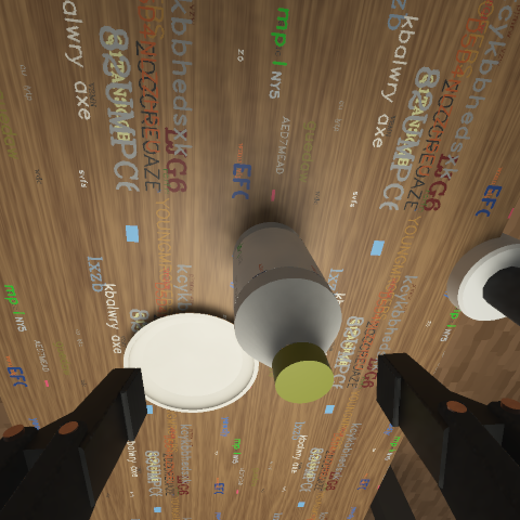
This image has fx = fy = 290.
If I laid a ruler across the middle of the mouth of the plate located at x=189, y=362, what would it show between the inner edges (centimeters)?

About 13.6 centimeters

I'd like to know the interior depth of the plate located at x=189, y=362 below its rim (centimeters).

About 0.8 centimeters

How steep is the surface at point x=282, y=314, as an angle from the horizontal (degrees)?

About 54°

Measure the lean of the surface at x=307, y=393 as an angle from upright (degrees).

About 90°

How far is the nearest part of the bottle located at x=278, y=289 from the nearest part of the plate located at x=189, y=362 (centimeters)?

About 4.4 centimeters

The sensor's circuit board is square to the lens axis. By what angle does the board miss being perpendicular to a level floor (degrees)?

About 64°

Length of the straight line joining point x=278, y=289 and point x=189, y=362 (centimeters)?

About 20.6 centimeters

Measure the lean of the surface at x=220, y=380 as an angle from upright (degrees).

About 90°

